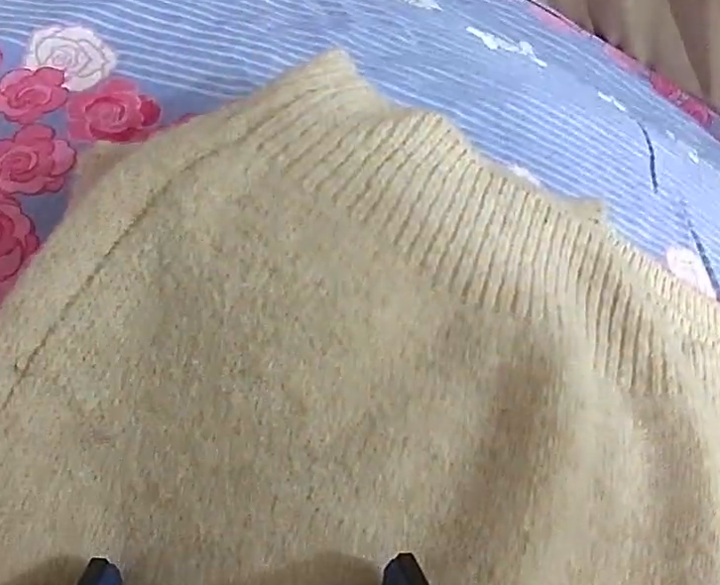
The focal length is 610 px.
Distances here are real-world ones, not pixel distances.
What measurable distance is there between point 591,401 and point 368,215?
3.32 inches

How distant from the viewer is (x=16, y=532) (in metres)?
0.097

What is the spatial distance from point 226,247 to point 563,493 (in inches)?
4.25

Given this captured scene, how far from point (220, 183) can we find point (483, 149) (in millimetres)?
129

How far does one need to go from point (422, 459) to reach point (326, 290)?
0.050 m

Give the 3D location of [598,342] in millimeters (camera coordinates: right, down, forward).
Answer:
(77, 13, 187)

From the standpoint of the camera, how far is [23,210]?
15.7cm

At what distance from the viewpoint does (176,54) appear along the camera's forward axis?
0.218m

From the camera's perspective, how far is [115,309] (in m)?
0.135

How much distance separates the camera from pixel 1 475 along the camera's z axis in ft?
0.336

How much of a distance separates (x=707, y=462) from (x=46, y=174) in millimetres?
227

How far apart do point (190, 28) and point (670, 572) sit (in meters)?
0.258

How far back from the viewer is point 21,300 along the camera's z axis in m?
0.125

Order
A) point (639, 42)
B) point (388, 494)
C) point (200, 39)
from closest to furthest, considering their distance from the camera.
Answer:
point (388, 494) < point (200, 39) < point (639, 42)

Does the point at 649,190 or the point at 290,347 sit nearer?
the point at 290,347

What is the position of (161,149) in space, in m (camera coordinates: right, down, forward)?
(-0.055, -0.043, 0.167)

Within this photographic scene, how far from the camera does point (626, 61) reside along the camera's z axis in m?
0.404

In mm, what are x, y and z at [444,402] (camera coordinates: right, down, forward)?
(22, 27, 152)

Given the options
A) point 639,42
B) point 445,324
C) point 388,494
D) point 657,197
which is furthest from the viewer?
point 639,42

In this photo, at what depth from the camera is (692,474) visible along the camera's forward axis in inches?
6.57

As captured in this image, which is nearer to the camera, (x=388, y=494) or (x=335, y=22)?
(x=388, y=494)

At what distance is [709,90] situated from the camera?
410 millimetres

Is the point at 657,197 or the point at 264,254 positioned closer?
the point at 264,254
